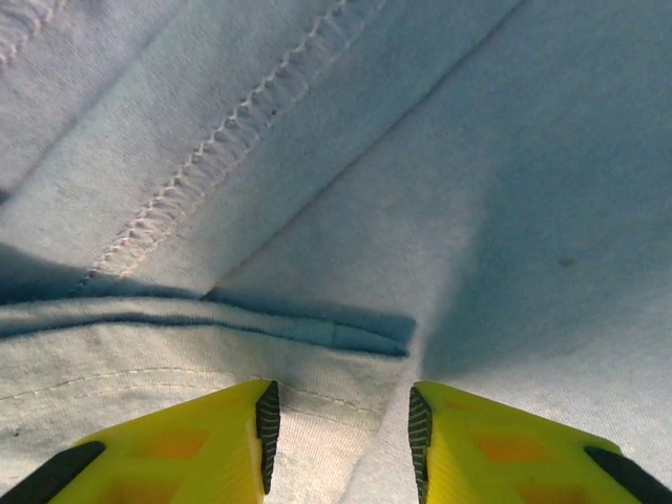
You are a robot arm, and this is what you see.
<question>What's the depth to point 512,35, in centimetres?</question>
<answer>roughly 6.4 cm</answer>
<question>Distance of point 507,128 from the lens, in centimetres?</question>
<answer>roughly 7.1 cm</answer>
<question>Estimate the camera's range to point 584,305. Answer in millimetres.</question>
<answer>roughly 87 mm</answer>
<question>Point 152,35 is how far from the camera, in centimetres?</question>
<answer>roughly 6.6 cm</answer>
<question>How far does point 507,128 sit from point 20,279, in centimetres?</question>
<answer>roughly 10.6 cm</answer>
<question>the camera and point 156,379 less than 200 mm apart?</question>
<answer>yes</answer>
